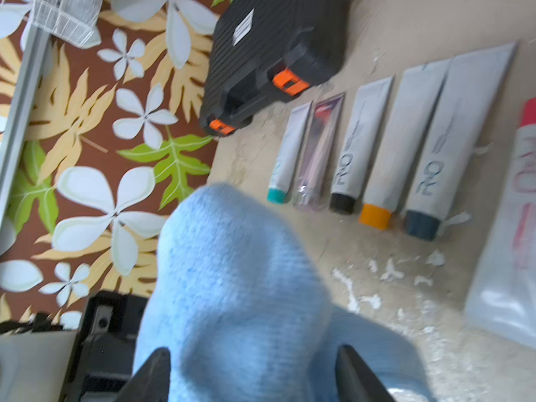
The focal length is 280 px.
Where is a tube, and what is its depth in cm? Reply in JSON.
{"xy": [514, 286], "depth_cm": 20.8}
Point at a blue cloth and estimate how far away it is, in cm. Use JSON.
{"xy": [250, 326], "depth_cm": 9.6}
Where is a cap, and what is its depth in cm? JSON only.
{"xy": [421, 225], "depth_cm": 25.0}
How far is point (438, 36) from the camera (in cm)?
30.1
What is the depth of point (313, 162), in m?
0.39
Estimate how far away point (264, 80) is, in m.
0.45
